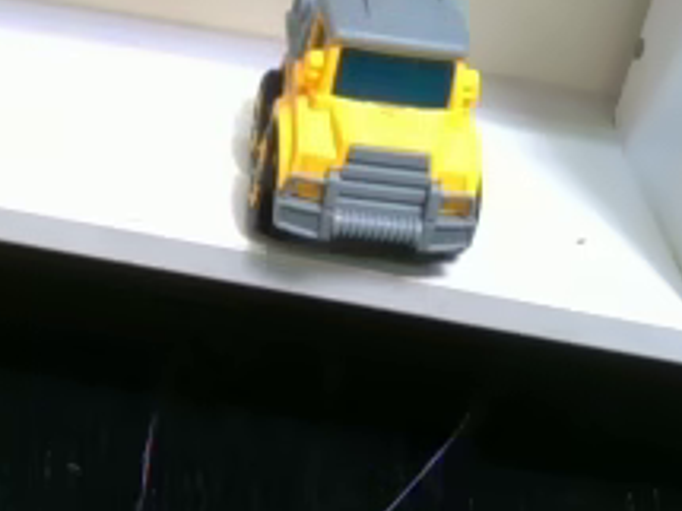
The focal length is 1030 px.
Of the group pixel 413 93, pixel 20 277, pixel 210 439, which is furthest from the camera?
pixel 20 277

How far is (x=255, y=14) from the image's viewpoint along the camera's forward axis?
1.530ft

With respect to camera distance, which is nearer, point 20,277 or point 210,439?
point 210,439

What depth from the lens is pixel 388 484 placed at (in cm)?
35.5

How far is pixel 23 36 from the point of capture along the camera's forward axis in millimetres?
420

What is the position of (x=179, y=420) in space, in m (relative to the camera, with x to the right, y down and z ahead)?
(-0.059, 0.060, 0.364)

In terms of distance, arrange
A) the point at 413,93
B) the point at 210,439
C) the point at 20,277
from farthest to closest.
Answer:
the point at 20,277, the point at 210,439, the point at 413,93

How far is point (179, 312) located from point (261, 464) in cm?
10.1

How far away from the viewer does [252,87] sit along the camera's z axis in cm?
41.3

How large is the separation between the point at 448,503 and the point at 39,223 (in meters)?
0.17

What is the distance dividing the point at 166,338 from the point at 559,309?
17.3 cm

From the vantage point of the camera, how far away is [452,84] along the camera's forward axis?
291mm

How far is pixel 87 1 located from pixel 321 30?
207mm

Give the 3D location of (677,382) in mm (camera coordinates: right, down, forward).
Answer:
(143, 55, 450)

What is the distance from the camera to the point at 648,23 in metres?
0.43

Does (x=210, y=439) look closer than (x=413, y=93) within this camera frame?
No

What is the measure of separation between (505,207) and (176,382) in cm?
13.6

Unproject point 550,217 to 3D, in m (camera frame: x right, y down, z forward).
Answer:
(0.069, -0.012, 0.354)

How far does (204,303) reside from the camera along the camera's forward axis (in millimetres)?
438

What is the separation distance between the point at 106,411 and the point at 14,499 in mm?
56

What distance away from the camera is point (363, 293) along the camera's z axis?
299 mm

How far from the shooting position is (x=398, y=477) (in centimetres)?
35.8
